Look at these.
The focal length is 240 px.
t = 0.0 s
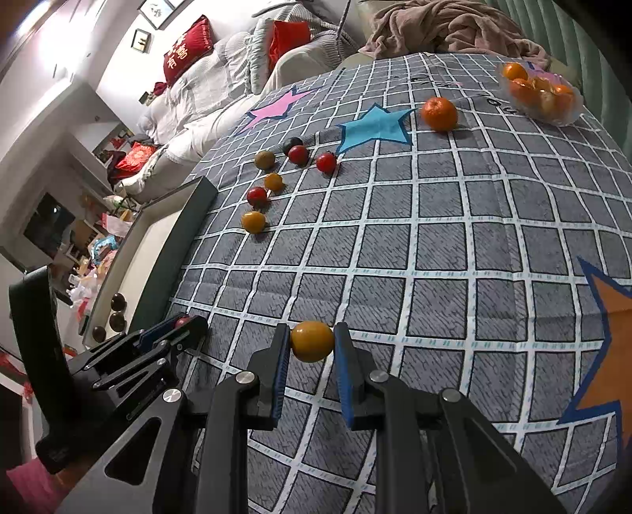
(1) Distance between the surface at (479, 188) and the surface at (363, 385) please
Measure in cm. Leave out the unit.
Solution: 16.5
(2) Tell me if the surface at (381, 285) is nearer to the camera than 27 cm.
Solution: yes
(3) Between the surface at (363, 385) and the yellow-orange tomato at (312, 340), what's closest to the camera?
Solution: surface at (363, 385)
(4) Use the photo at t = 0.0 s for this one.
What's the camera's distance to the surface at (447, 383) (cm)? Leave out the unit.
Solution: 10.0
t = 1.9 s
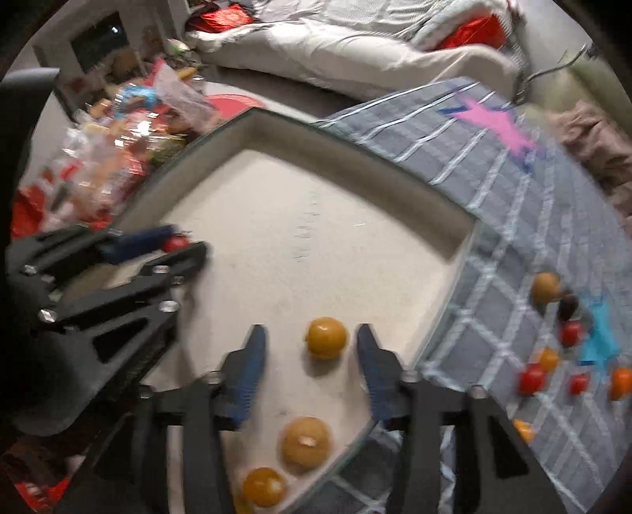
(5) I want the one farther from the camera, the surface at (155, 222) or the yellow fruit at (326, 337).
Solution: surface at (155, 222)
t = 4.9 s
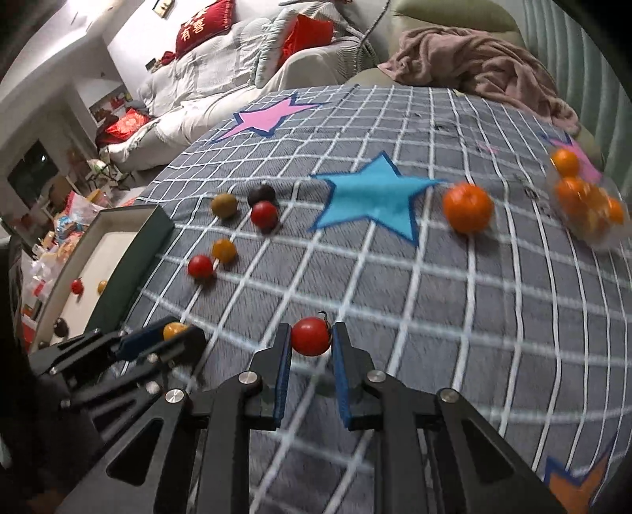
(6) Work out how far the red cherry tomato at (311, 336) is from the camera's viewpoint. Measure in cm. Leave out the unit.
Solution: 11.1
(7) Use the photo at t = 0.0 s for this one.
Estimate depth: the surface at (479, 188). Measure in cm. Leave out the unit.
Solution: 14.3
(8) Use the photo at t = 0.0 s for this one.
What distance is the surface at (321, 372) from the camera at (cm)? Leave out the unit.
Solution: 13.5
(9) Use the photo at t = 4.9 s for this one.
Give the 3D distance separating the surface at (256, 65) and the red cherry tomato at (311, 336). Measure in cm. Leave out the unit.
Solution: 130.2
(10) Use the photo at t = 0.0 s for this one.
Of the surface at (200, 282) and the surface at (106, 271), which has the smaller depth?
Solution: surface at (200, 282)
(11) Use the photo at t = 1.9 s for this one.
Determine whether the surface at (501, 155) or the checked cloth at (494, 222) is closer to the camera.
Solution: checked cloth at (494, 222)
